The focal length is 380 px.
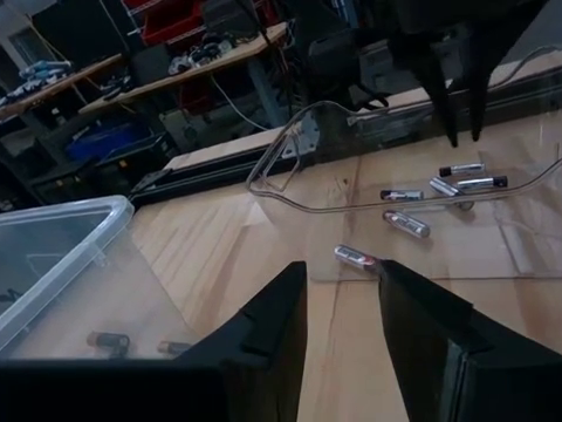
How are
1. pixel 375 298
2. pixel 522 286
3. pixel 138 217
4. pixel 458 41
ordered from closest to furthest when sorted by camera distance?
pixel 458 41 → pixel 522 286 → pixel 375 298 → pixel 138 217

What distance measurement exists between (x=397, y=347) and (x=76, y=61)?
4.536 metres

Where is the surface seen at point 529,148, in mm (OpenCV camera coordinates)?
(255, -64, 372)

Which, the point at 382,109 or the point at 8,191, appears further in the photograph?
the point at 8,191

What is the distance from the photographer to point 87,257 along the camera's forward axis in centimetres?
25.7

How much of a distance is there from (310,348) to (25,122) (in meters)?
3.397

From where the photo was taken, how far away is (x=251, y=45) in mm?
2342

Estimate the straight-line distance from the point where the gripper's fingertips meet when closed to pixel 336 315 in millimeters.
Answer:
207

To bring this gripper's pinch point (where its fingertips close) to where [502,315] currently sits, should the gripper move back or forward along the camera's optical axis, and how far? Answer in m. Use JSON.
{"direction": "forward", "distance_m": 0.136}

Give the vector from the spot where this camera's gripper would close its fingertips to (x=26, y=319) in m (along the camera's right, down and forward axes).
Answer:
(-0.163, 0.042, 0.115)

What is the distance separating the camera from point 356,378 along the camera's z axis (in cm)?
25.3

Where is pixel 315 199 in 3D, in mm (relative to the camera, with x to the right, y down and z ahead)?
(42, -13, 460)

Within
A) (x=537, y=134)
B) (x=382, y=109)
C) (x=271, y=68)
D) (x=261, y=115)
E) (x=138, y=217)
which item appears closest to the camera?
(x=537, y=134)

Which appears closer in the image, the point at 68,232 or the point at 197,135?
the point at 68,232

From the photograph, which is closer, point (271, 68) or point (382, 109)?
point (382, 109)

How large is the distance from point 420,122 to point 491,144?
0.090 metres

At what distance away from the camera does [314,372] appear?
0.270m

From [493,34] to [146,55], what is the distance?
275.4 centimetres

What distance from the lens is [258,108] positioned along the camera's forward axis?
2.816 meters

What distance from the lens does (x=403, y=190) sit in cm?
39.8

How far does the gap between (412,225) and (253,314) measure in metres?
0.290

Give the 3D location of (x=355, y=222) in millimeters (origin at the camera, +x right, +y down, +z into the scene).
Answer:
(78, 12, 392)

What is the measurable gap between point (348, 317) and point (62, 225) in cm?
23.8

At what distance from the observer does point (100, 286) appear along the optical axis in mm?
273

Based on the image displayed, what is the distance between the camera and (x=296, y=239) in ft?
1.344

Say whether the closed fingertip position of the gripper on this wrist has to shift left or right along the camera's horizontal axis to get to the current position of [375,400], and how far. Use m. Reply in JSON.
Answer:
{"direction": "right", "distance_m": 0.043}

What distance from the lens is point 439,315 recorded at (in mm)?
70
